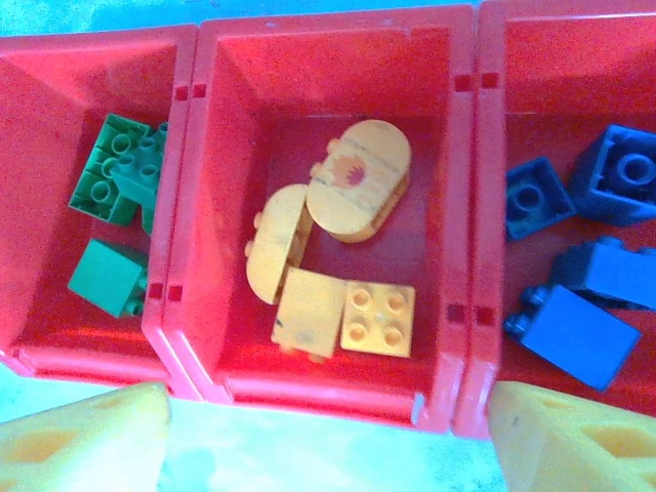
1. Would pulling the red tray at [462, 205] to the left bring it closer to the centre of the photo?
yes
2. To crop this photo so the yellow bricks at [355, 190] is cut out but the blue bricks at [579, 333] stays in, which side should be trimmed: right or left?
left
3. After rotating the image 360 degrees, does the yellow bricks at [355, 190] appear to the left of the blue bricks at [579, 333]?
yes
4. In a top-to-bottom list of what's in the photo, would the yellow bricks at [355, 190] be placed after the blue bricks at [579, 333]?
no
